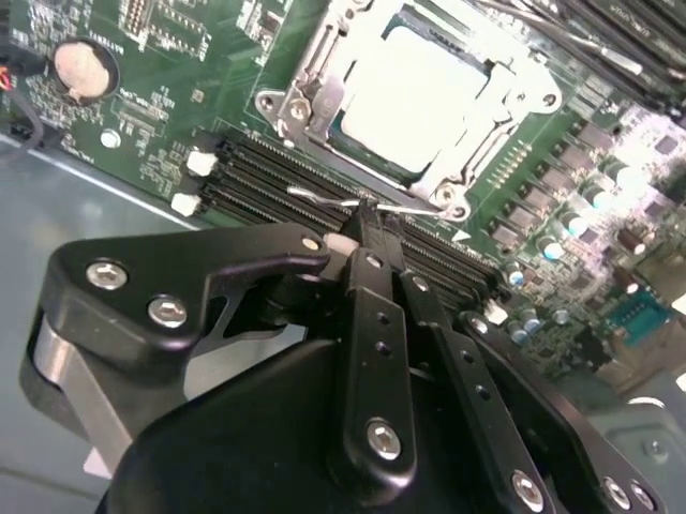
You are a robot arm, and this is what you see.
Is it the case that pixel (547, 429) is closer to the camera than pixel (357, 240)?
Yes
Is it the case that pixel (295, 92) is closer to the camera than pixel (69, 406)?
No
Is it the case that pixel (656, 44) is closer to the camera than pixel (288, 245)?
No
What's the depth to pixel (223, 254) in cm? Roughly is fine.
9 centimetres
What's the as-the-crow-flies distance from pixel (547, 429) to pixel (69, 406) in cm? Roughly is fine.
10 centimetres
